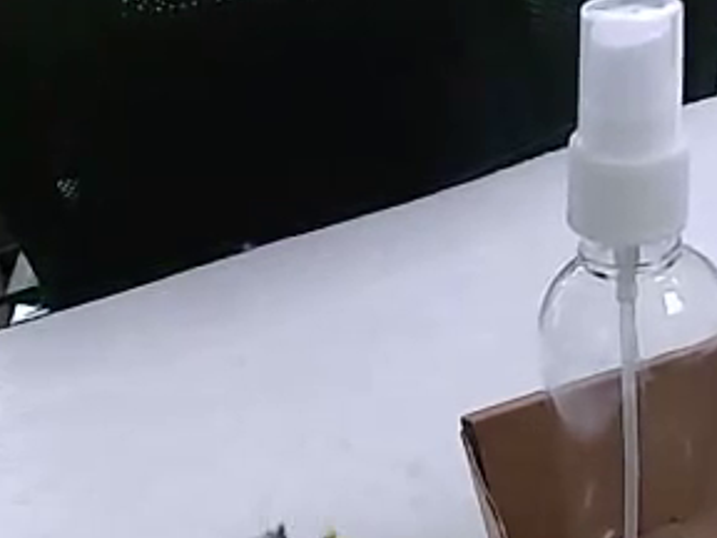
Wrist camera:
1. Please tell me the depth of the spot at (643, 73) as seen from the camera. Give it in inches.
8.1 inches
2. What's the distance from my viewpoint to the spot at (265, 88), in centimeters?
67.4 centimeters
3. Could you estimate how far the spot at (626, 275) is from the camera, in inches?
8.8 inches
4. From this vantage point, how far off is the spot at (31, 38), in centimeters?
62.3 centimeters
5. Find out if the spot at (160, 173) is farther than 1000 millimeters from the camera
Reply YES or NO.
NO
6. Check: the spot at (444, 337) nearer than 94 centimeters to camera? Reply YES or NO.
YES
